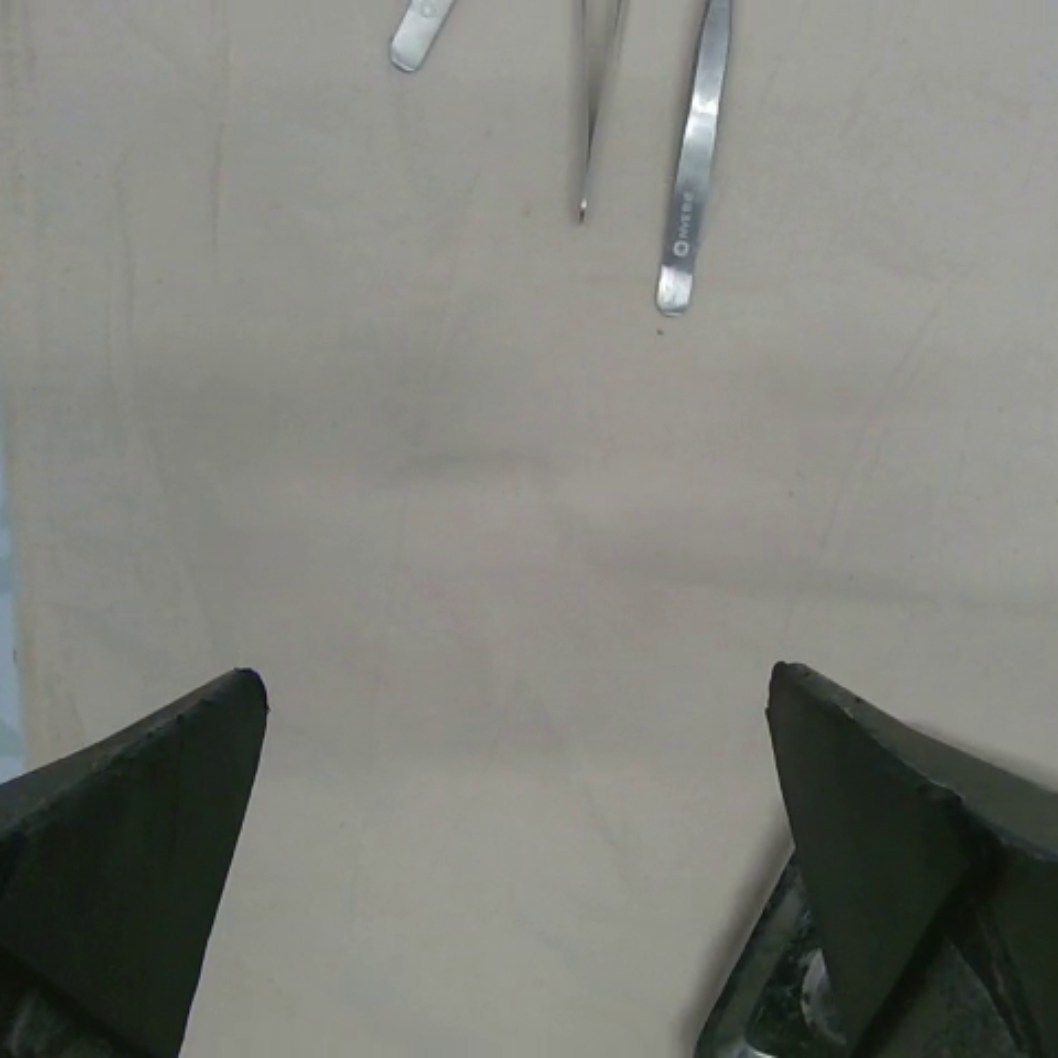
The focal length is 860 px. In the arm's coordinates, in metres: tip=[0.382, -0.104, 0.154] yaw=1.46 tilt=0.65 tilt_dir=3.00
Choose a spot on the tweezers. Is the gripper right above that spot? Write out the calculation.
Tweezers: pixel (710, 71)
Going straight down, the gripper lands at: (526, 529)
Error right in the image ≈ 0.057 m
Error up in the image ≈ 0.141 m
Image right, in the arm's axes = (cos(yaw), sin(yaw)) = (cos(1.46), sin(1.46)) = (0.111, 0.994)
Image up, in the arm's axes = (-sin(yaw), cos(yaw)) = (-0.994, 0.111)
Move = error right * image right + error up * image up = 0.057 * (0.111, 0.994) + 0.141 * (-0.994, 0.111) = (-0.134, 0.072) m
New position = tip + move = (0.382, -0.104) + (-0.134, 0.072) = (0.248, -0.032) m
Distance to move = sqrt((-0.134)^2 + 0.072^2) = 0.152 m
Lined up (within 0.02 m)? 0.152 >= 0.02, so no
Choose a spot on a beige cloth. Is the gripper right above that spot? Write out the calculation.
Beige cloth: pixel (362, 424)
Going straight down, the gripper lands at: (526, 529)
Error right in the image ≈ -0.052 m
Error up in the image ≈ 0.035 m
Image right, in the arm's axes = (cos(yaw), sin(yaw)) = (cos(1.46), sin(1.46)) = (0.111, 0.994)
Image up, in the arm's axes = (-sin(yaw), cos(yaw)) = (-0.994, 0.111)
Move = error right * image right + error up * image up = -0.052 * (0.111, 0.994) + 0.035 * (-0.994, 0.111) = (-0.041, -0.048) m
New position = tip + move = (0.382, -0.104) + (-0.041, -0.048) = (0.341, -0.152) m
Distance to move = sqrt((-0.041)^2 + (-0.048)^2) = 0.063 m
Lined up (within 0.02 m)? 0.063 >= 0.02, so no
